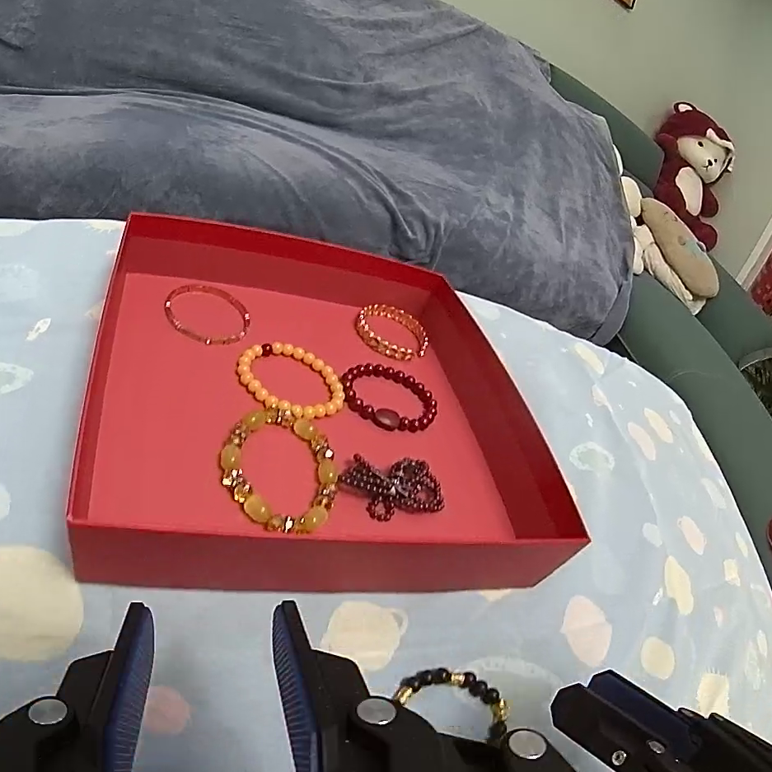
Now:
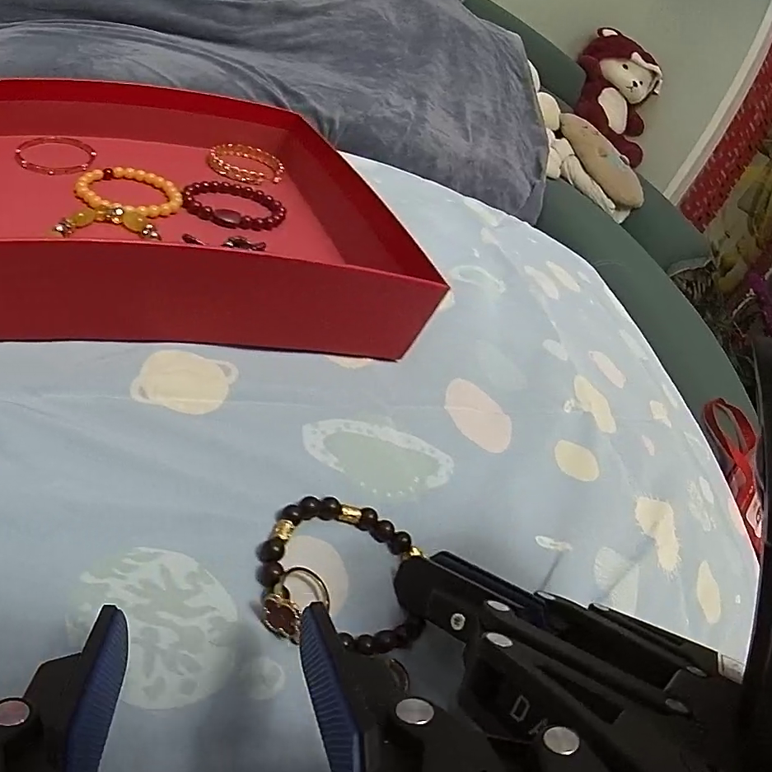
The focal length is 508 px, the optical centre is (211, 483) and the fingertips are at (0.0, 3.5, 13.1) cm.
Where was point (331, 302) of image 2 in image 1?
[491, 559]
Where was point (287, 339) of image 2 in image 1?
[448, 583]
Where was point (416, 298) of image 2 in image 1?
[563, 551]
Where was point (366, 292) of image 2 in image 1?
[523, 552]
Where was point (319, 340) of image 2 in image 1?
[474, 582]
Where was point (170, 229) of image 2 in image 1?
[337, 435]
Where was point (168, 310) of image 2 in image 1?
[352, 573]
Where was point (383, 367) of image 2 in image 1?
[520, 596]
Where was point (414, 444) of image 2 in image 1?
[535, 673]
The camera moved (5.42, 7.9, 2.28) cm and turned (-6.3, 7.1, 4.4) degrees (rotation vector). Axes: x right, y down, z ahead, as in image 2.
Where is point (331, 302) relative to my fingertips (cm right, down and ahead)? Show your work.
Same point in image 1: (491, 559)
Lens distortion: too large to triangulate
Depth by eye ~ 19.7 cm
Right of the camera ~ 5.0 cm
Down from the camera ~ -7.5 cm
From the fingertips = (right, down, depth) - fingertips = (5.0, -7.5, 19.7) - (0.0, 3.5, 13.1) = (5.0, -11.0, 6.6) cm
Between the fingers? no
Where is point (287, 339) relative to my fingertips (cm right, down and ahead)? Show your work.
Same point in image 1: (448, 583)
Lens distortion: too large to triangulate
Depth by eye ~ 21.3 cm
Right of the camera ~ 3.3 cm
Down from the camera ~ -6.3 cm
From the fingertips = (right, down, depth) - fingertips = (3.3, -6.3, 21.3) - (0.0, 3.5, 13.1) = (3.3, -9.8, 8.2) cm
Between the fingers? no
